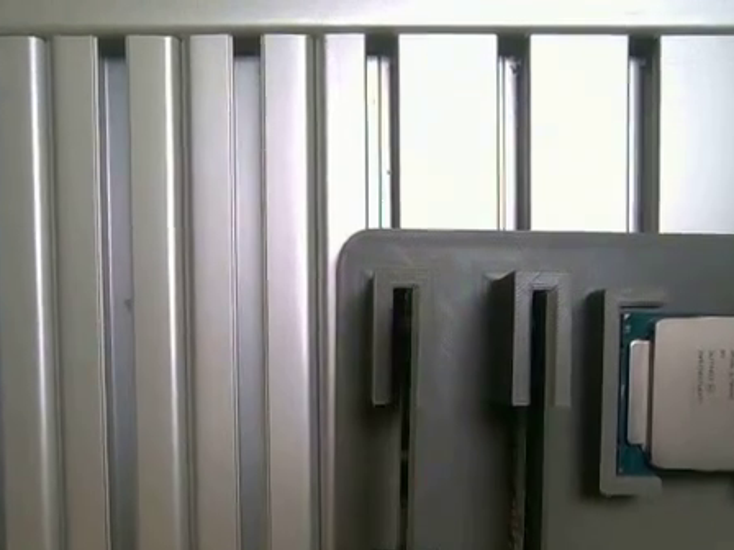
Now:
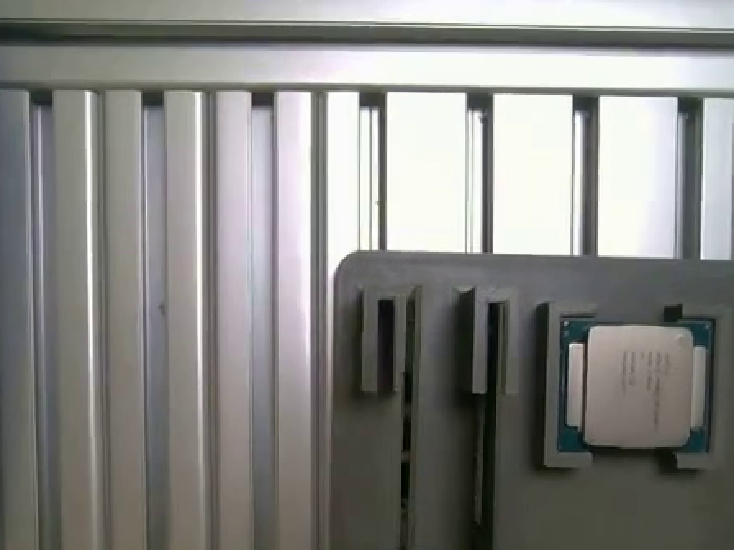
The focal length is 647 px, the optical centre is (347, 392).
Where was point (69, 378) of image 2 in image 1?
[15, 389]
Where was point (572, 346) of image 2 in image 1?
[635, 344]
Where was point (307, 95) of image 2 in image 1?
[301, 39]
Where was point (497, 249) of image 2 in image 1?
[536, 225]
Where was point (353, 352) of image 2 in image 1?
[360, 354]
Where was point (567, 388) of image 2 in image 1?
[628, 397]
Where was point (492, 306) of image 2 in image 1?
[536, 295]
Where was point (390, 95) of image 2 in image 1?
[403, 38]
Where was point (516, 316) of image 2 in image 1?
[567, 307]
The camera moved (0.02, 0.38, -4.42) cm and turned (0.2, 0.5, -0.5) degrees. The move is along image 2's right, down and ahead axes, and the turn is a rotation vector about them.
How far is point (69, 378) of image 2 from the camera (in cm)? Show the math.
Same point in image 1: (15, 389)
Lens distortion: small
Without the rotation = (15, 389) rotated by (-0.2, -0.5, 0.5) degrees = (8, 388)
Parallax in x = 8 - 69 = -61 px
Pixels from centre = 8 - 347 = -339 px
Depth = (focal length × move right - pixels from centre × move ahead) / parallax = (647 × 0.02 - (-339) × (-4.42)) / (-61) = (12.94 - 1498.38) / (-61) = -1485.44 / (-61) = 24.4 cm
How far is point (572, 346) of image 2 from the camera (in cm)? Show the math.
Same point in image 1: (635, 344)
Lens distortion: small
Without the rotation = (635, 344) rotated by (-0.2, -0.5, 0.5) degrees = (629, 349)
Parallax in x = 629 - 572 = 57 px
Pixels from centre = 629 - 347 = 282 px
Depth = (focal length × move right - pixels from centre × move ahead) / parallax = (647 × 0.02 - 282 × (-4.42)) / 57 = (12.94 - (-1246.44)) / 57 = 1259.38 / 57 = 22.1 cm
